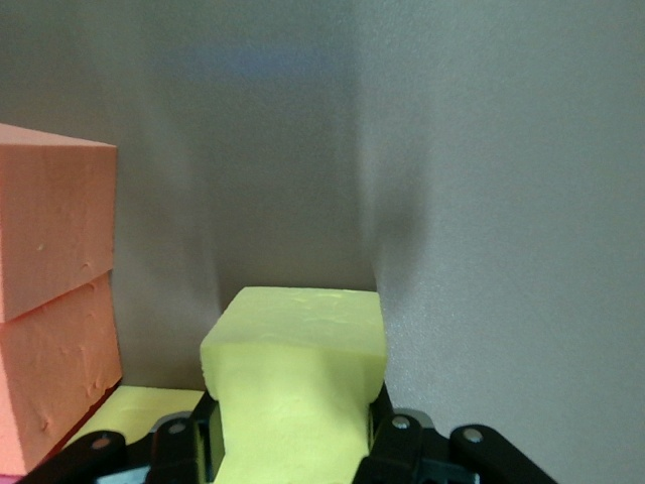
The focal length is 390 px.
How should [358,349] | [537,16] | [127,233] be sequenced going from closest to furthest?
1. [358,349]
2. [537,16]
3. [127,233]

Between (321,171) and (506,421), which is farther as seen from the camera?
(506,421)

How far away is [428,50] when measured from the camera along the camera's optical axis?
0.156m

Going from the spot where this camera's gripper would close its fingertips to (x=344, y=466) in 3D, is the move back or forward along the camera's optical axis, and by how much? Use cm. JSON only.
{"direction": "back", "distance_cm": 3.8}

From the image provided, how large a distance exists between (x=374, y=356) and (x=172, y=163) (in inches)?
4.79

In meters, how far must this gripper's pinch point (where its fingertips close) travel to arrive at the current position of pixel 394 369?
0.053

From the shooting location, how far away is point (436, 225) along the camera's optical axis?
173 millimetres

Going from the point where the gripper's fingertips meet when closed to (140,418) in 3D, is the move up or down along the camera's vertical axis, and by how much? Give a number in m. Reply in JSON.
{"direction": "down", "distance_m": 0.023}

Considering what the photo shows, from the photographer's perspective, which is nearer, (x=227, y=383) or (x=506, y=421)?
(x=227, y=383)

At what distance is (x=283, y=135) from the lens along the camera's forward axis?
0.551 ft

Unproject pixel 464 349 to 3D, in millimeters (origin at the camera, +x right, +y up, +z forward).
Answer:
(67, -51, 187)

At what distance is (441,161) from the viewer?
16.7 centimetres

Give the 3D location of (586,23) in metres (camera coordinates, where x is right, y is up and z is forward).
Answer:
(0.101, 0.085, 0.150)

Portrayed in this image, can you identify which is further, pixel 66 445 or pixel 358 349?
pixel 66 445

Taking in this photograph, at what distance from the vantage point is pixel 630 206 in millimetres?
166

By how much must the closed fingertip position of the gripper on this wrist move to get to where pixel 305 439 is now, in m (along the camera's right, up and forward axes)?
(0.005, -0.003, -0.038)

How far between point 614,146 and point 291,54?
0.456 feet

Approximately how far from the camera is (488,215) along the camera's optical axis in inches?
6.72

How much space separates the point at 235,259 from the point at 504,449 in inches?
5.10

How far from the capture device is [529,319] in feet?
0.594

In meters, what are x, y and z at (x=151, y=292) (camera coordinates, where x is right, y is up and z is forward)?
(-0.085, -0.024, 0.190)

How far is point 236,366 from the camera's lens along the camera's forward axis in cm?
12.2

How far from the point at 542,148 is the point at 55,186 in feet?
0.627

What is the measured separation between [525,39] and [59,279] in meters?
0.206

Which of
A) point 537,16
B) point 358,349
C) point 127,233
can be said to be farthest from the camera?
point 127,233

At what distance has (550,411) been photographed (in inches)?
7.58

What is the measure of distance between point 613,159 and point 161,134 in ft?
0.634
